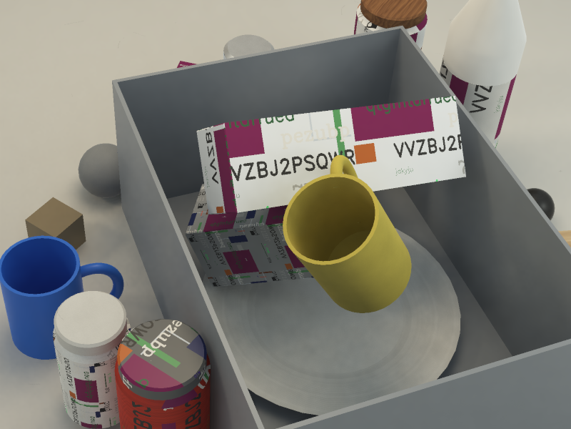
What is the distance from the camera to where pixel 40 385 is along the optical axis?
90.9cm

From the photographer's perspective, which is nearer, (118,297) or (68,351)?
(68,351)

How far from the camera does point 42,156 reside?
3.645 feet

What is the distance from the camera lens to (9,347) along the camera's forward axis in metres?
0.935

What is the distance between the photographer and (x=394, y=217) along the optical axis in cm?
107.6

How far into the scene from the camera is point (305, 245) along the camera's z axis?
82.7 cm

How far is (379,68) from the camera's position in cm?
105.5

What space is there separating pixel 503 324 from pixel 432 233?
0.465ft

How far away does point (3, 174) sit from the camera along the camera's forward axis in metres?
1.088

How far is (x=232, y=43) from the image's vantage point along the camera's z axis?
1.052 m

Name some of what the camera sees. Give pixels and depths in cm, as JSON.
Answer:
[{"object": "box", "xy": [312, 142], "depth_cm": 85.5}, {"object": "jar", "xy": [163, 377], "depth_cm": 76.1}]

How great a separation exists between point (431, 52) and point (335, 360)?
50.2cm

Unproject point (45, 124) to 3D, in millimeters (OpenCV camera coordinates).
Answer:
(-270, -101, 1147)

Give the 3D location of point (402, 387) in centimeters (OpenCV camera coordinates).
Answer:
(10.5, 15.4, 91.3)

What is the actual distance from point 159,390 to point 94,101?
1.689ft

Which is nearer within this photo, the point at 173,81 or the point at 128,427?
the point at 128,427

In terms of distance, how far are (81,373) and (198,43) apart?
56.6 centimetres
